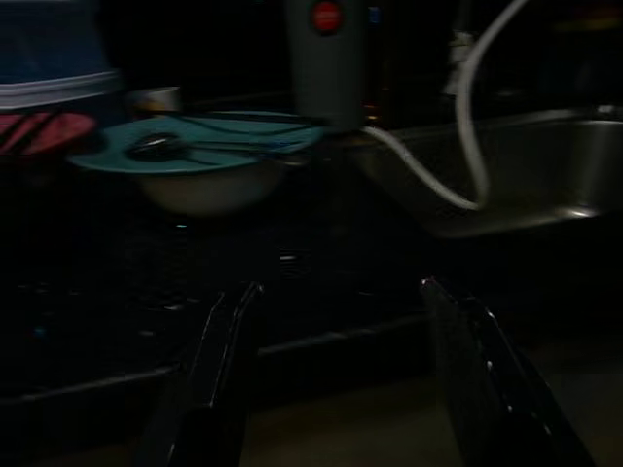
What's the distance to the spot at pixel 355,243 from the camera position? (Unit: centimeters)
29.4 centimeters

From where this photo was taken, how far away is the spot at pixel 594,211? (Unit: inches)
28.8 inches

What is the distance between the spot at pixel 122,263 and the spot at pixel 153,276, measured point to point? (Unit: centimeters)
3.8 centimeters

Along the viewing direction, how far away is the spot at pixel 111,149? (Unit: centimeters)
35.7 centimeters

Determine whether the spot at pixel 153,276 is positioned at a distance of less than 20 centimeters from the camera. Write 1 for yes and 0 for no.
0

